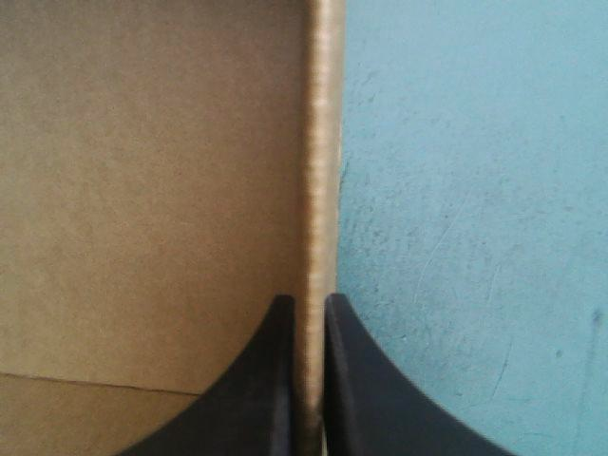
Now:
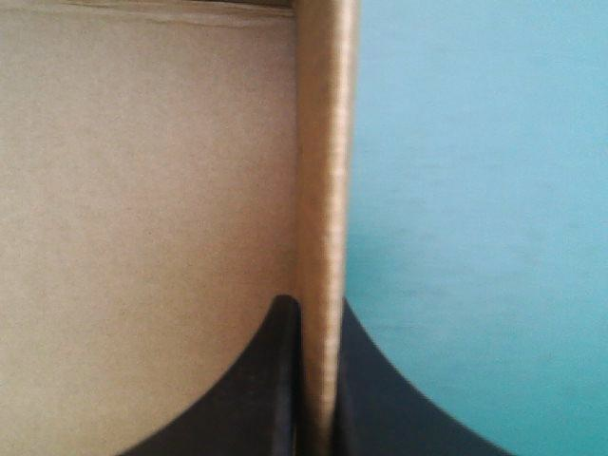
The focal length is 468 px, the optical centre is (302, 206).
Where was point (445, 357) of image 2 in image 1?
out of view
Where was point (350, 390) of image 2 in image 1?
on the gripper
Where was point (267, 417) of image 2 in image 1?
on the gripper
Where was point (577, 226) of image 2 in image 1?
out of view
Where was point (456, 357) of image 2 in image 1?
out of view
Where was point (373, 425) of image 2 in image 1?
on the gripper
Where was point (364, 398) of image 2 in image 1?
on the gripper
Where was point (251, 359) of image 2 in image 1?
on the gripper
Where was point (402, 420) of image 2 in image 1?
on the gripper
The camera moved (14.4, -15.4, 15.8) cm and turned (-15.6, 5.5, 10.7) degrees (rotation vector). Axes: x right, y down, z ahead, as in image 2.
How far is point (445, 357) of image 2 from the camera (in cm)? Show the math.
Same point in image 1: out of view, so can't triangulate
Estimated depth ≈ 18.4 cm
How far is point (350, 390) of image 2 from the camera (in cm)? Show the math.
Same point in image 1: it moves with the camera, so can't triangulate
Estimated depth ≈ 7.6 cm
